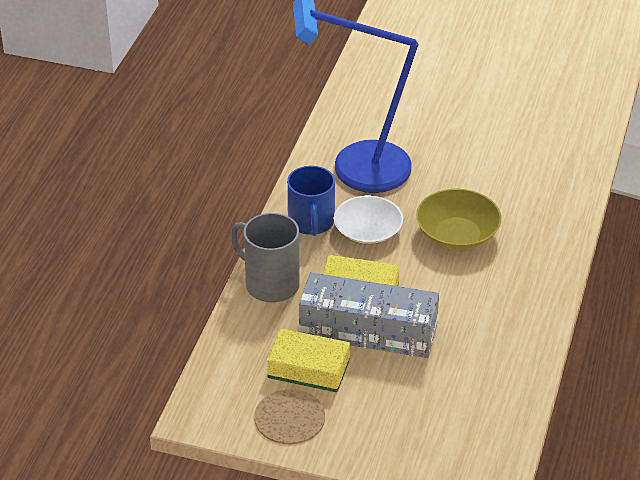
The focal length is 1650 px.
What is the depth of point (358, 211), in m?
2.64
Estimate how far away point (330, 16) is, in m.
2.52
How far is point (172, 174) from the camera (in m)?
4.13
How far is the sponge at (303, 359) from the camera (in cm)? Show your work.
Actual size ≈ 11.0 cm
Edges: (270, 352), (346, 368)
Apparent size = √((346 - 270)² + (368 - 352)²) = 78 px
Distance = focal length · actual size / apparent size = 1650 · 11.0 / 78 = 232.7 cm
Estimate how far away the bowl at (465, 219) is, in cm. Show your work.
Actual size ≈ 13.1 cm
Edges: (417, 219), (501, 219)
Apparent size = 501 - 417 = 84 px
Distance = focal length · actual size / apparent size = 1650 · 13.1 / 84 = 257.3 cm
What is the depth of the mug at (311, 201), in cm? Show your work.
Actual size ≈ 7.2 cm
Edges: (288, 201), (334, 201)
Apparent size = 334 - 288 = 46 px
Distance = focal length · actual size / apparent size = 1650 · 7.2 / 46 = 258.3 cm
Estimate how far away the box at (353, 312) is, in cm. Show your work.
Actual size ≈ 20.1 cm
Edges: (299, 304), (436, 325)
Apparent size = √((436 - 299)² + (325 - 304)²) = 139 px
Distance = focal length · actual size / apparent size = 1650 · 20.1 / 139 = 238.6 cm
